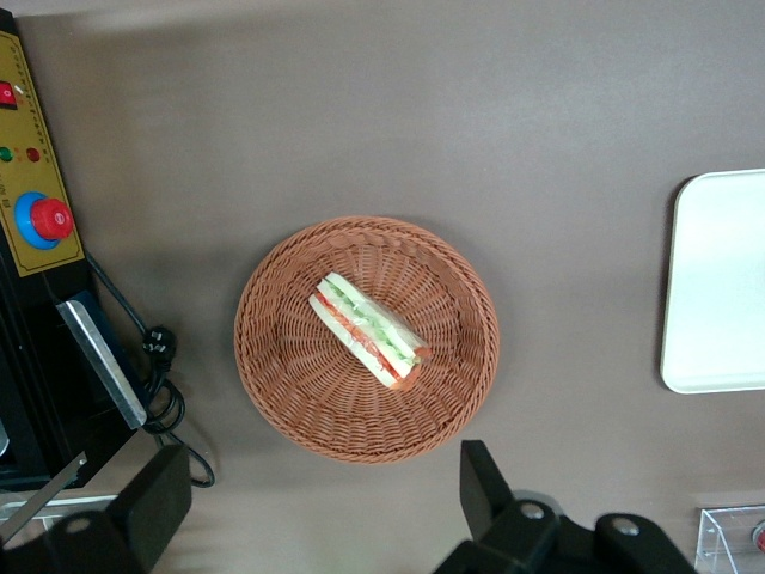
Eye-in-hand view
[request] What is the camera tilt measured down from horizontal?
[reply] ~76 deg
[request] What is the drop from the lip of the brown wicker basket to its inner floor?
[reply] ~44 millimeters
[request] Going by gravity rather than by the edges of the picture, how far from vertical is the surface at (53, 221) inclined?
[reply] ~1 deg
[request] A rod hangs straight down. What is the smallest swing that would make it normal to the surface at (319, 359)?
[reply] ~3 deg
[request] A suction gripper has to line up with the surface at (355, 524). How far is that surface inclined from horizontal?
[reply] ~0 deg
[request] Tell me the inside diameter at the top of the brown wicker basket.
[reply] ~275 millimeters
